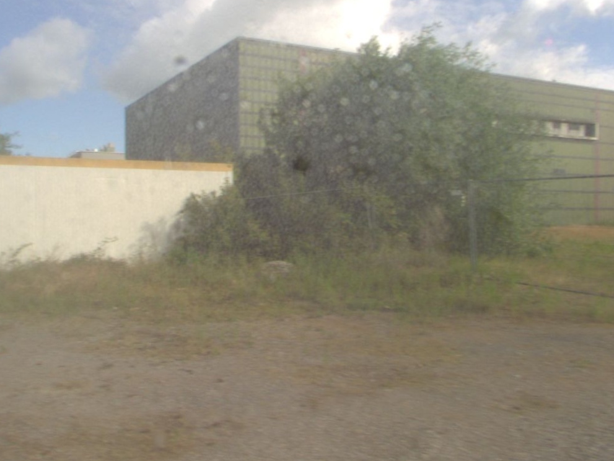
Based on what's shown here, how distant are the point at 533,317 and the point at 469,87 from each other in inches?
412

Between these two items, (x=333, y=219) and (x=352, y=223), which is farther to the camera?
(x=352, y=223)

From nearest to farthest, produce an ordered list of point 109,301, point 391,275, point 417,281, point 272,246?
point 109,301 < point 417,281 < point 391,275 < point 272,246

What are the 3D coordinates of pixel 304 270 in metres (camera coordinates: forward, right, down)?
(13.18, -0.08, 0.82)

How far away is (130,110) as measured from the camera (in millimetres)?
49646

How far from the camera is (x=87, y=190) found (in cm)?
1402

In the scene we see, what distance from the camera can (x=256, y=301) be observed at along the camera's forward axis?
420 inches

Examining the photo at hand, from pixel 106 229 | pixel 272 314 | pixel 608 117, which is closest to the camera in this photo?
pixel 272 314

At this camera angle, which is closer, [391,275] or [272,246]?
[391,275]

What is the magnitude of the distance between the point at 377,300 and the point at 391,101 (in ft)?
27.8

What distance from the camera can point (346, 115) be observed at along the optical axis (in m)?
18.4

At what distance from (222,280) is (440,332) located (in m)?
5.59

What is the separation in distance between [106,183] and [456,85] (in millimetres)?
9905

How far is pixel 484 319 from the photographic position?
9.04m

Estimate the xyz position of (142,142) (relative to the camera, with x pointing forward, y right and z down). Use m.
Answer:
(46.81, -13.03, -6.67)

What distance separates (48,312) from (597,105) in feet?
152

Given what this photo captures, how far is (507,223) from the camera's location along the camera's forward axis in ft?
56.4

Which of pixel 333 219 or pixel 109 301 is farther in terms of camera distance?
pixel 333 219

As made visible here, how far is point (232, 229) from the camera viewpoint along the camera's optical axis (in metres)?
15.4

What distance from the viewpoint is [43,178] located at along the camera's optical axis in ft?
44.3

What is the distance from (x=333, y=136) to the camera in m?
18.0

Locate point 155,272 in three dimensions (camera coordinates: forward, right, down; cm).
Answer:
(1264, -322, 85)

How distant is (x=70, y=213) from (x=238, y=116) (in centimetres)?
1895
